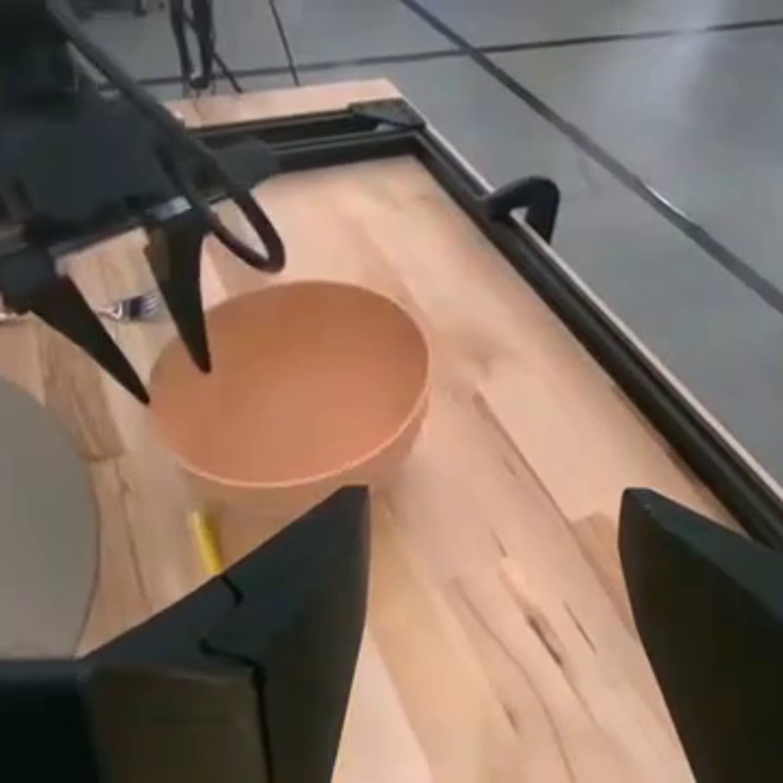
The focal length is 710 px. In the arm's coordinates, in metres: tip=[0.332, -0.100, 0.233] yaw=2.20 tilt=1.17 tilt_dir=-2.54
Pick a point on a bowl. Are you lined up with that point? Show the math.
Bowl: pixel (294, 392)
Spot straight below the gripper: below the image
Error right in the image ≈ -0.081 m
Error up in the image ≈ 0.253 m
Image right, in the arm's axes = (cos(yaw), sin(yaw)) = (cos(2.20), sin(2.20)) = (-0.589, 0.808)
Image up, in the arm's axes = (-sin(yaw), cos(yaw)) = (-0.808, -0.589)
Move = error right × image right + error up × image up = -0.081 × (-0.589, 0.808) + 0.253 × (-0.808, -0.589) = (-0.157, -0.214) m
New position = tip + move = (0.332, -0.100) + (-0.157, -0.214) = (0.175, -0.314) m
Length of the move = √((-0.157)² + (-0.214)²) = 0.265 m
Lined up (within 0.02 m)? 0.265 ≥ 0.02, so no
